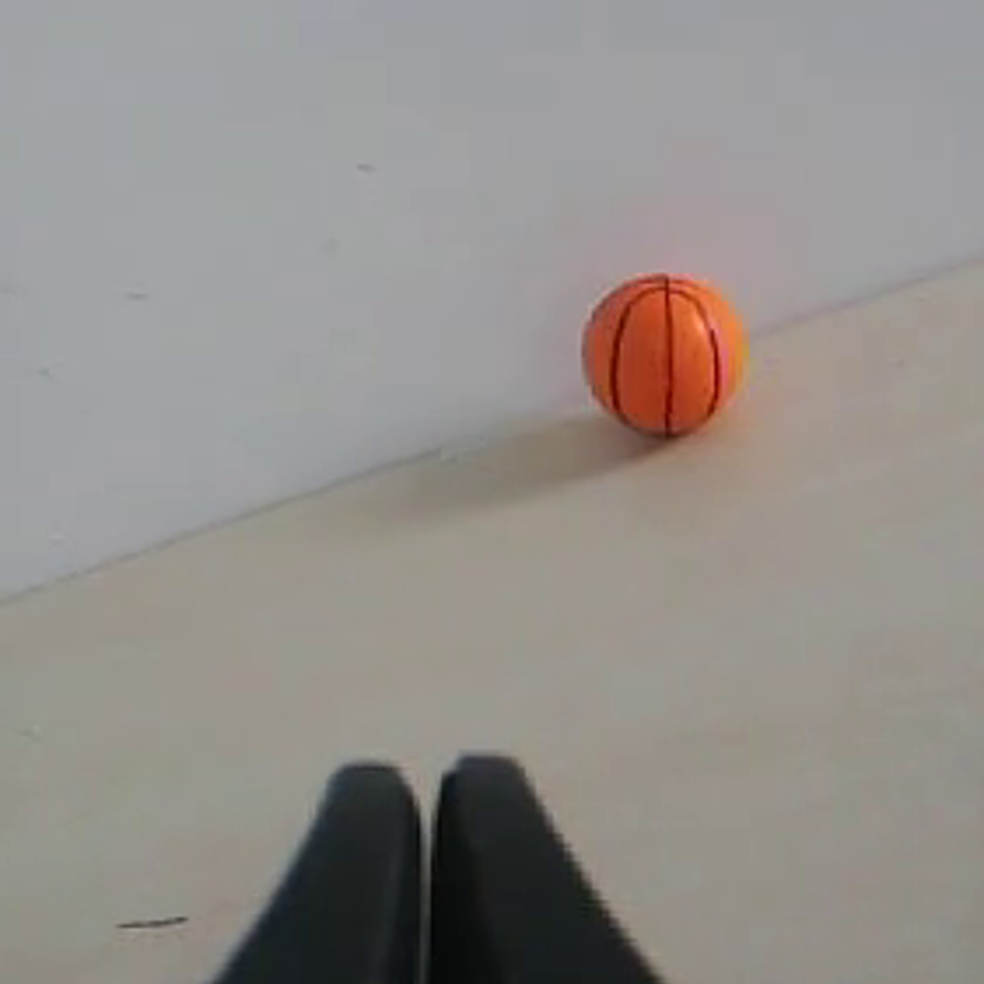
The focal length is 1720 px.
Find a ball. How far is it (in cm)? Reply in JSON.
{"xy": [663, 341], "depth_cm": 64.3}
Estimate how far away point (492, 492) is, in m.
0.671
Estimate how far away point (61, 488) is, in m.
0.712
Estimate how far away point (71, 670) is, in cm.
66.0
